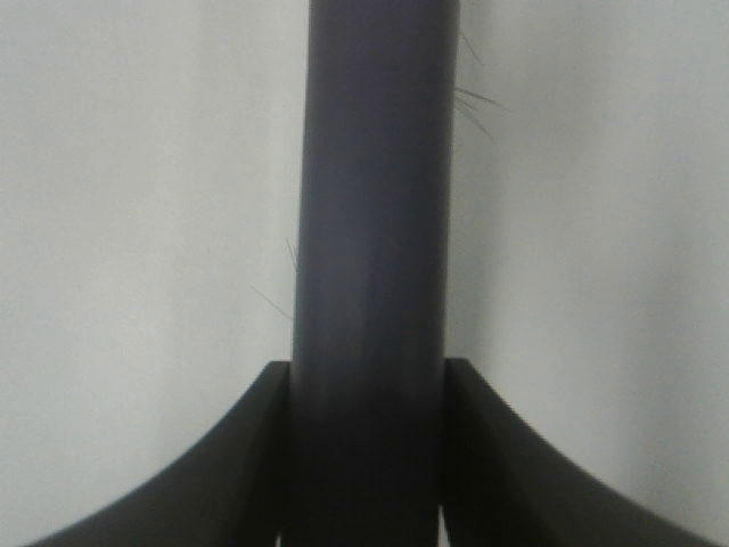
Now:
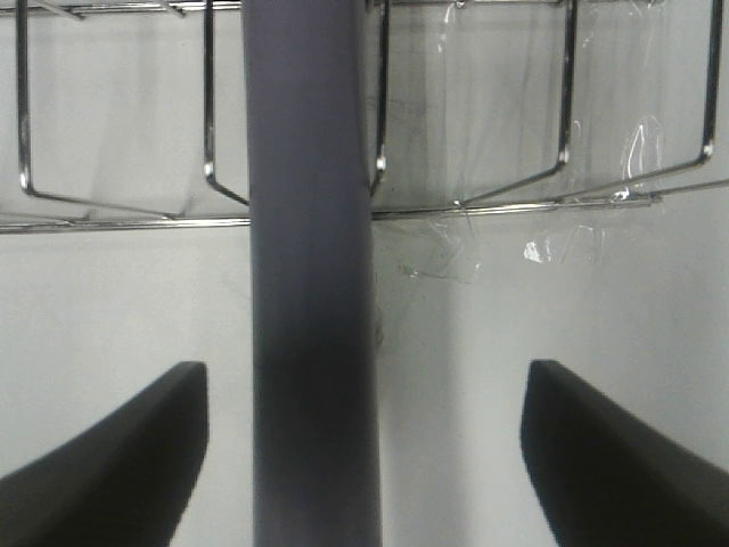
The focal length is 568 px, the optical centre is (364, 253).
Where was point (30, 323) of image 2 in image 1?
out of view
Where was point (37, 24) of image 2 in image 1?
out of view
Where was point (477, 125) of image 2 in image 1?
out of view
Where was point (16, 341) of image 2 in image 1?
out of view
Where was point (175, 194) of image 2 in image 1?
out of view
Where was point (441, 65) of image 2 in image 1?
out of view
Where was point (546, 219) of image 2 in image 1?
out of view
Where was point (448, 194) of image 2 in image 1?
out of view
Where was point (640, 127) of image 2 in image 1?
out of view
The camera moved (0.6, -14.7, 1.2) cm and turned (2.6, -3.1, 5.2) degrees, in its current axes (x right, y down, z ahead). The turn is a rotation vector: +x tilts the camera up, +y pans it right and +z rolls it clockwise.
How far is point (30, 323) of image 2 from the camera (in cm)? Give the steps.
In image 1: out of view, so can't triangulate
Estimated depth: about 23.2 cm
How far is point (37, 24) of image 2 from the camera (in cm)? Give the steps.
In image 1: out of view, so can't triangulate
Estimated depth: about 22.3 cm
